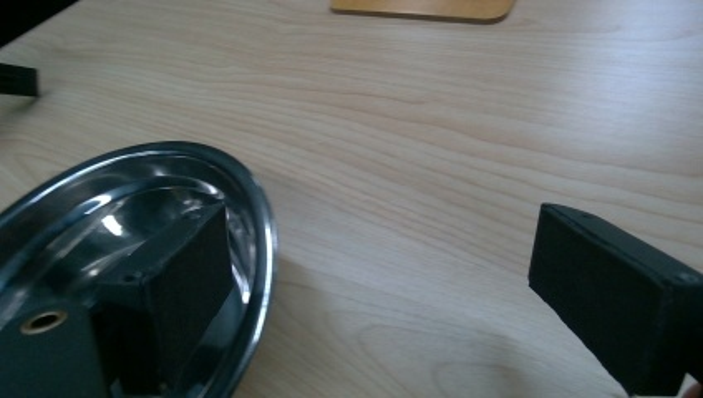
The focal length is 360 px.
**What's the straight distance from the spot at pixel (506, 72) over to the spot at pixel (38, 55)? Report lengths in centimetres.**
Somewhere around 44.7 centimetres.

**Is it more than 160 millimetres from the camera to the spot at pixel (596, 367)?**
No.

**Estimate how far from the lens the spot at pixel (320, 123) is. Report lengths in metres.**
The spot at pixel (320, 123) sits about 0.214 metres away.

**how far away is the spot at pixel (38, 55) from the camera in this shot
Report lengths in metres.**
Looks like 0.368 metres.

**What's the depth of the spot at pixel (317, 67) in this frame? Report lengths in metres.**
It's about 0.250 metres away.

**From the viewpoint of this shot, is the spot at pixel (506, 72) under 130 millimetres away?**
No.

